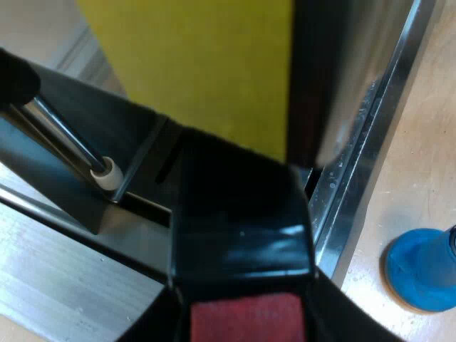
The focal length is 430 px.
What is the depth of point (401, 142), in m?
0.312
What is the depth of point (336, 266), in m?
0.231
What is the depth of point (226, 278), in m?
0.081
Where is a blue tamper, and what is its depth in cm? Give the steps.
Position in the image: (424, 266)
Endpoints: (417, 229), (417, 310)
Span in the image = 310 − 229 = 81 px
Physical span ≈ 5.0 cm
Distance = focal length × physical span / span in the image = 430 × 5.0 / 81 = 26.5 cm
